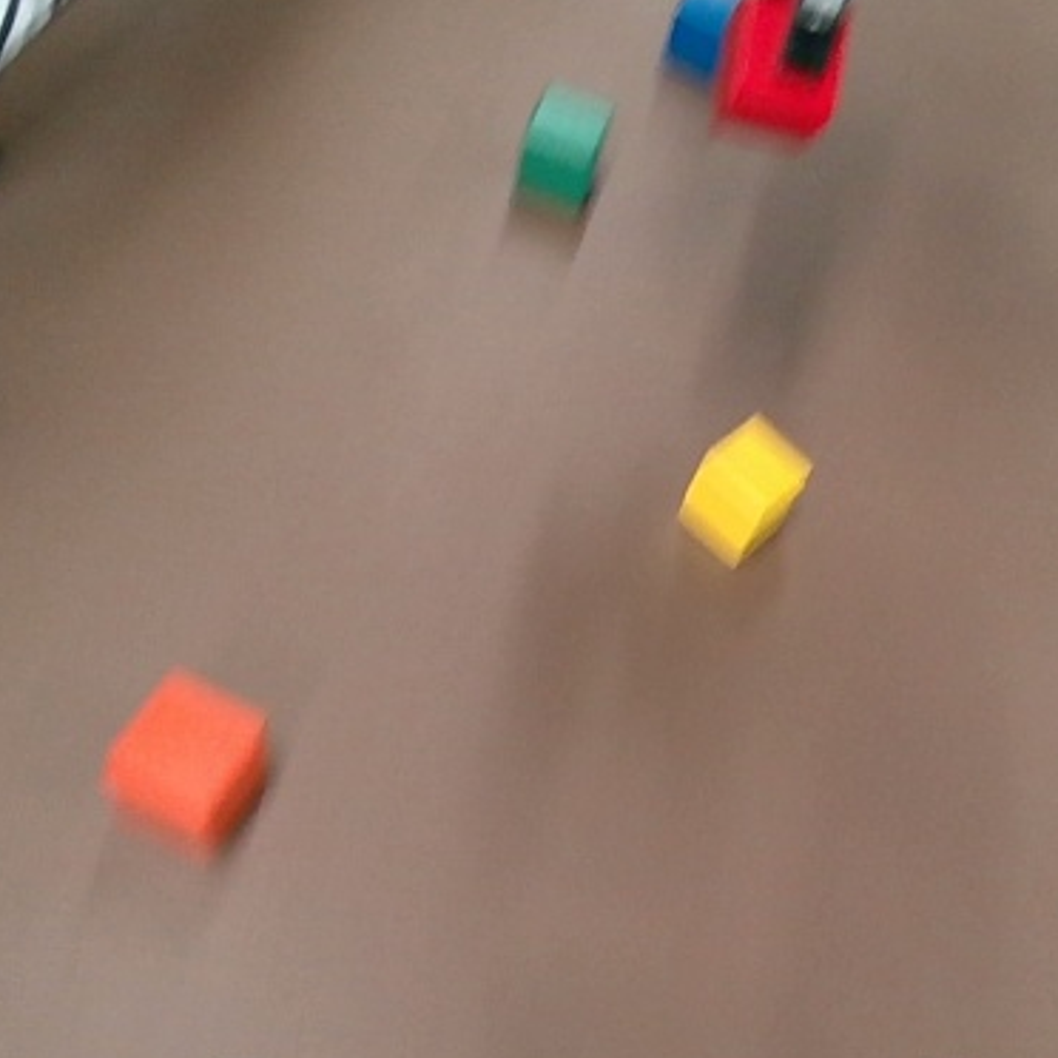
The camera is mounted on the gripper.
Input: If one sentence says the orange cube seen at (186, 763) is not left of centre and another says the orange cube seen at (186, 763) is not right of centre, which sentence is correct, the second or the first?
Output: the second
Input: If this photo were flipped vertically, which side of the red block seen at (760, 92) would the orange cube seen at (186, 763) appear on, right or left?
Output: left
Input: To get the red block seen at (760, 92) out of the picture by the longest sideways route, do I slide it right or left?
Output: left
